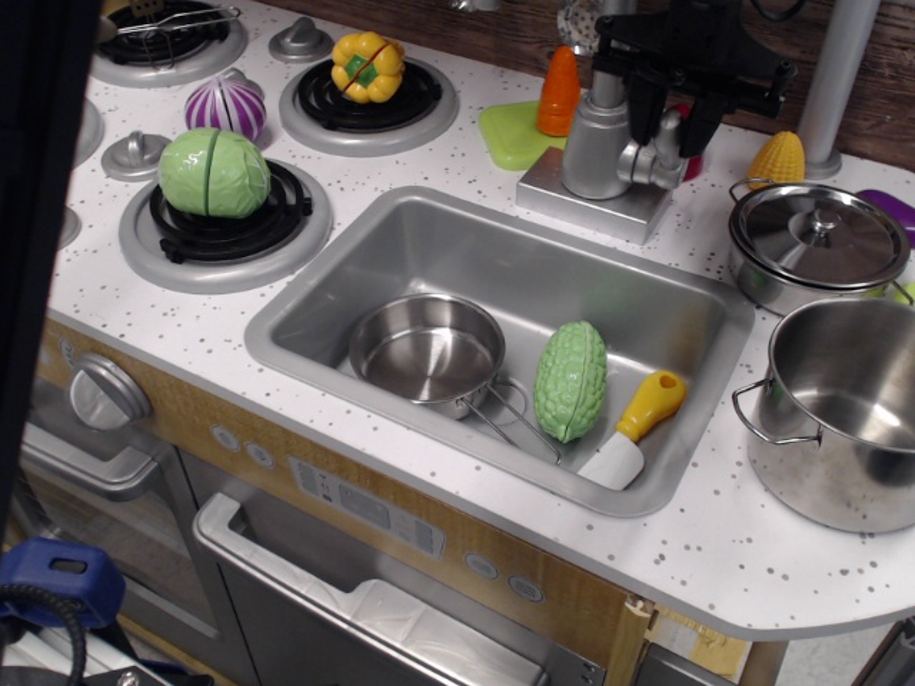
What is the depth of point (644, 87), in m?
0.462
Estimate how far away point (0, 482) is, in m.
0.176
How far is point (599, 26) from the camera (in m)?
0.457
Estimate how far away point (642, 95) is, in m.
0.466
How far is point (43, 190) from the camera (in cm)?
15.5
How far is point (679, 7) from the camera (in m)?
0.416
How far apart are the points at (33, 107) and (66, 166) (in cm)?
1.3
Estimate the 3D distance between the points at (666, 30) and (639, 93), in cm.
4.2
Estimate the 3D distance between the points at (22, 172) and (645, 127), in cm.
39.3
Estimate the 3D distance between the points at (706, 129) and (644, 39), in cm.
5.9
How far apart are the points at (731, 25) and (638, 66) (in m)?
0.050
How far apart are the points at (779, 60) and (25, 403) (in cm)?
39.1
